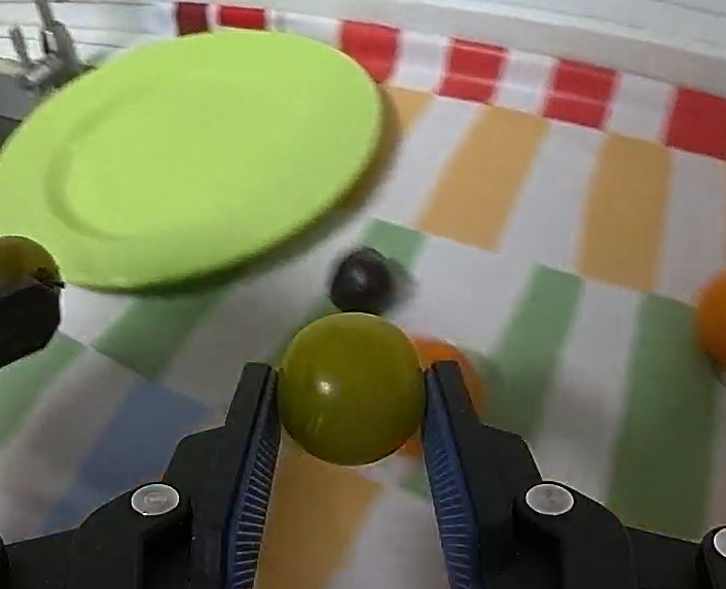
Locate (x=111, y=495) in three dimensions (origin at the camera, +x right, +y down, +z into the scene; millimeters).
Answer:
(-89, 75, 209)

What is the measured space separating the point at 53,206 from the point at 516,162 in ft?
0.794

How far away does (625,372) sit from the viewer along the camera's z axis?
228 millimetres

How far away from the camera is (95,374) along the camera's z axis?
24.4 cm

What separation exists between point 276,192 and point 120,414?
127mm

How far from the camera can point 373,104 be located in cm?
31.8

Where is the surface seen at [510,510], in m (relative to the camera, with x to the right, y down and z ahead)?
(0.020, 0.030, 0.083)

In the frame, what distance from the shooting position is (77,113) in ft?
1.162

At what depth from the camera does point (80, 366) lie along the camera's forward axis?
24.7 cm

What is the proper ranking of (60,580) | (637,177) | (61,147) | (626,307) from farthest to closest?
1. (61,147)
2. (637,177)
3. (626,307)
4. (60,580)

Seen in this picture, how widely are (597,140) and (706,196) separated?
0.068 m

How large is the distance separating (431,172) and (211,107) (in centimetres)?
14.2

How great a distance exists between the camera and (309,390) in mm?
115

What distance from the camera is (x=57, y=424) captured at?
0.752 feet

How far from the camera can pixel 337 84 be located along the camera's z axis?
0.340 metres

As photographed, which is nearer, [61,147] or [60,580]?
[60,580]

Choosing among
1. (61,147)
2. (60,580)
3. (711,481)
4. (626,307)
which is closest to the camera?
(60,580)

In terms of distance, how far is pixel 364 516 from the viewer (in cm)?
20.1

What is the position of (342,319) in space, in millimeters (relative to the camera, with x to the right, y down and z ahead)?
(-4, 5, 124)

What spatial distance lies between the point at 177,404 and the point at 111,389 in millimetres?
31

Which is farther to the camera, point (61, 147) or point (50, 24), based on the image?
point (50, 24)

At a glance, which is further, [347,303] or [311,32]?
[311,32]

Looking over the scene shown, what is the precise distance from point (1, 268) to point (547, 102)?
29.5 cm
